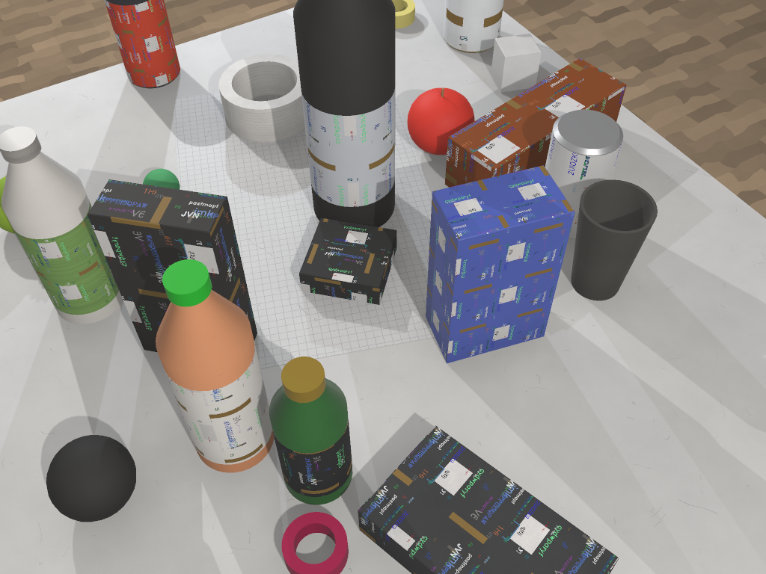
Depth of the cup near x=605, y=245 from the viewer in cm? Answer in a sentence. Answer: That's 70.9cm.
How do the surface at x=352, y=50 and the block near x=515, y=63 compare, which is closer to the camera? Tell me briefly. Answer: Looks like the surface at x=352, y=50.
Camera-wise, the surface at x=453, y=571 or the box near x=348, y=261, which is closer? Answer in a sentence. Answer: The surface at x=453, y=571 is nearer the lens.
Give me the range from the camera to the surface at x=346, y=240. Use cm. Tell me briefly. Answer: About 79.5cm.
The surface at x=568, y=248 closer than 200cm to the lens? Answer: Yes
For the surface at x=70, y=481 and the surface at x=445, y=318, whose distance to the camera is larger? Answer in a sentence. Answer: That's the surface at x=445, y=318.
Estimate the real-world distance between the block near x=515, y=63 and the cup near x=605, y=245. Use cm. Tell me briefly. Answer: Around 34.2cm, point to point.
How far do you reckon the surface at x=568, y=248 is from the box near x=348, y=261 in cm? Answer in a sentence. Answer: They're about 22.9cm apart.
